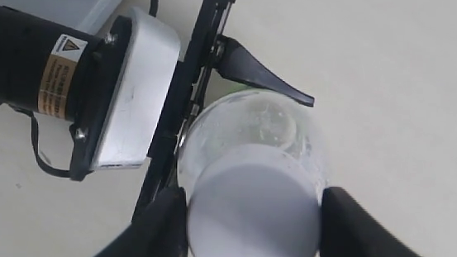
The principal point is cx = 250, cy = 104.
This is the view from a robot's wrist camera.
Express the location of the label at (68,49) relative to the camera as a 3D vector in metres, with the axes being x right, y forward, z up. (-0.105, 0.236, 0.031)
